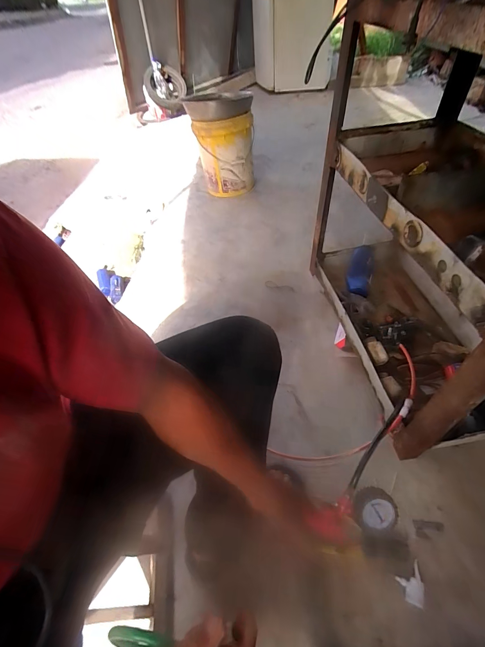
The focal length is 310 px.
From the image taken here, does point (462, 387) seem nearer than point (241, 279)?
Yes

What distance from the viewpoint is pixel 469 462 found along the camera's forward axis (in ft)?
2.51

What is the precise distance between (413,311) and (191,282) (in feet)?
2.72

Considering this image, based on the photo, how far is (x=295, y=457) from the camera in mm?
728

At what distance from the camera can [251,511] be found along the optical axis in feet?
1.97

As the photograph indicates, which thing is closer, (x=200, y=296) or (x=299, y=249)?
(x=200, y=296)

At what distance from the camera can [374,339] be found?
846 millimetres

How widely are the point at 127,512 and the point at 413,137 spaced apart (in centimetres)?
103.7

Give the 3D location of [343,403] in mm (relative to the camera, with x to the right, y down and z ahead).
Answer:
(279, 222, 858)

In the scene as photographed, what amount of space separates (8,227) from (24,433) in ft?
0.52

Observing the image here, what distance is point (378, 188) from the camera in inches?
24.29

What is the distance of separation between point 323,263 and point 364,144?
39.3cm

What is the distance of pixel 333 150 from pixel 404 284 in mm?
498

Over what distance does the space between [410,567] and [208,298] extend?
94.3cm

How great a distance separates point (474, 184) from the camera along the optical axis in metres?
0.59

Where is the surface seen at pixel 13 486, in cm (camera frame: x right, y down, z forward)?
(-18.3, 13.0, 24.8)

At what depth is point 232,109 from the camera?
1607 mm

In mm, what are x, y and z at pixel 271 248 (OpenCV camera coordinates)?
(134, -347, 1433)

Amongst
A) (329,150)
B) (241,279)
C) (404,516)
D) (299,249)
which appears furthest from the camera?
(299,249)

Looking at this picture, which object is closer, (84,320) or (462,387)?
(84,320)

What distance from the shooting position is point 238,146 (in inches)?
63.49

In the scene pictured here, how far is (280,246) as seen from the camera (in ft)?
4.67

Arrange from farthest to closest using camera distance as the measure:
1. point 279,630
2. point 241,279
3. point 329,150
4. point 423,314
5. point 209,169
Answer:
point 209,169, point 241,279, point 423,314, point 329,150, point 279,630
